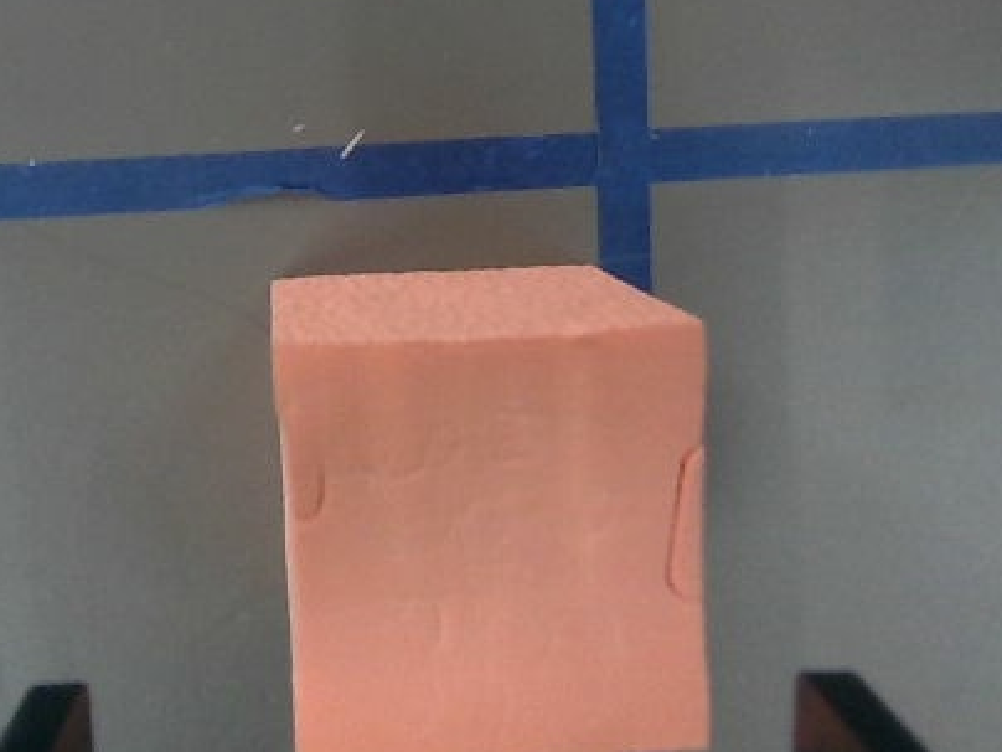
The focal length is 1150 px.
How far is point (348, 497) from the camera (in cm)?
15.4
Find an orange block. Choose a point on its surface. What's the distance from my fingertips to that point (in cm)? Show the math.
Where the fingertips would meet: pixel (435, 704), depth ≈ 16.0 cm
Orange block: pixel (489, 428), depth ≈ 15.3 cm
Ahead = object depth - fingertip depth = 15.3 - 16.0 = -0.7 cm
Right of the fingertips ≈ 0.7 cm
Down from the fingertips ≈ -3.9 cm
Distance = sqrt(ahead^2 + right^2 + down^2) = sqrt((-0.7)^2 + 0.7^2 + (-3.9)^2) = 4.0 cm
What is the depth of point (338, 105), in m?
0.20
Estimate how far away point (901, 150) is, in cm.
21.1
